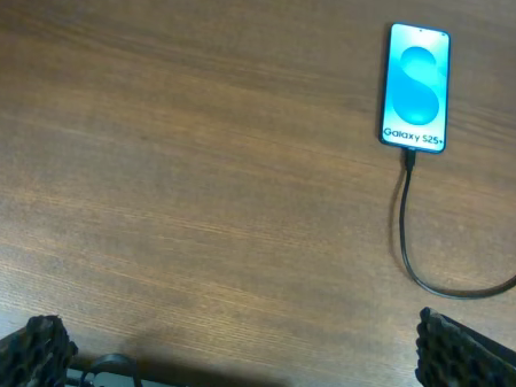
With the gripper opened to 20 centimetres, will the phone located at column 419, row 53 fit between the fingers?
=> Yes.
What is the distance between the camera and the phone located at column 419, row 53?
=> 43.9 centimetres.
